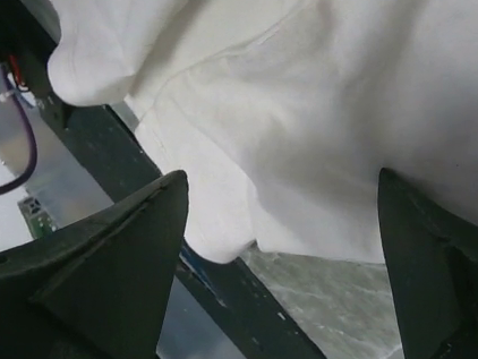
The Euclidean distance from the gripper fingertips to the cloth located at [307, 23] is 52 mm.
